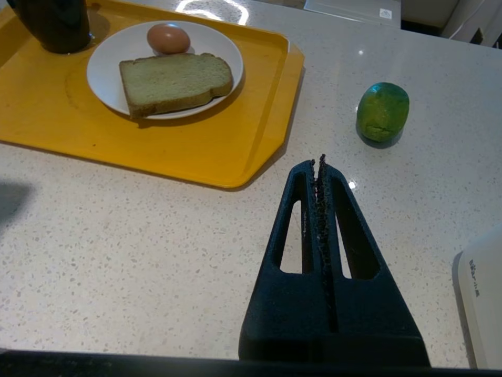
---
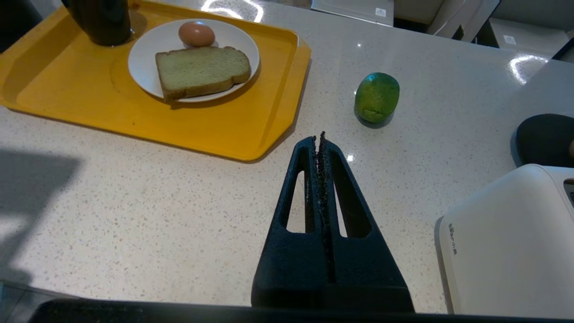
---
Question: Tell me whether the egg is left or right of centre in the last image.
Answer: left

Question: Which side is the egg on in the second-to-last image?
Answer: left

